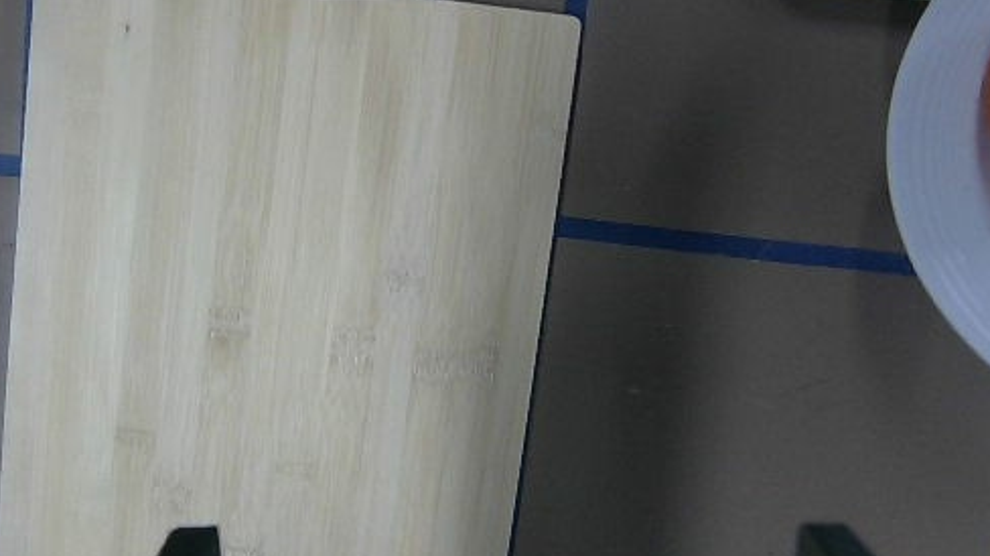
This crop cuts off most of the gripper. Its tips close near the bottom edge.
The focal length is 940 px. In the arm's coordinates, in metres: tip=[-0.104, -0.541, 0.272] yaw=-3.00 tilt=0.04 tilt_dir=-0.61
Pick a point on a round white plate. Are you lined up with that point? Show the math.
Round white plate: pixel (982, 220)
Spot straight below the gripper: (474, 287)
Offset right in the picture ~ 0.194 m
Offset up in the picture ~ 0.034 m
Picture right, in the arm's axes = (cos(yaw), sin(yaw)) = (cos(-3.00), sin(-3.00)) = (-0.990, -0.141)
Picture up, in the arm's axes = (-sin(yaw), cos(yaw)) = (0.141, -0.990)
Move = offset right * picture right + offset up * picture up = 0.194 * (-0.990, -0.141) + 0.034 * (0.141, -0.990) = (-0.187, -0.061) m
Goal = tip + move = (-0.104, -0.541) + (-0.187, -0.061) = (-0.291, -0.602) m
Length of the move = sqrt((-0.187)**2 + (-0.061)**2) = 0.197 m
Lined up (within 0.02 m)? 0.197 >= 0.02, so no
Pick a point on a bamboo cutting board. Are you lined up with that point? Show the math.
Bamboo cutting board: pixel (289, 195)
Spot straight below the gripper: (474, 287)
Offset right in the picture ~ -0.084 m
Offset up in the picture ~ 0.044 m
Picture right, in the arm's axes = (cos(yaw), sin(yaw)) = (cos(-3.00), sin(-3.00)) = (-0.990, -0.141)
Picture up, in the arm's axes = (-sin(yaw), cos(yaw)) = (0.141, -0.990)
Move = offset right * picture right + offset up * picture up = -0.084 * (-0.990, -0.141) + 0.044 * (0.141, -0.990) = (0.089, -0.032) m
Goal = tip + move = (-0.104, -0.541) + (0.089, -0.032) = (-0.015, -0.573) m
Length of the move = sqrt(0.089**2 + (-0.032)**2) = 0.095 m
Lined up (within 0.02 m)? 0.095 >= 0.02, so no
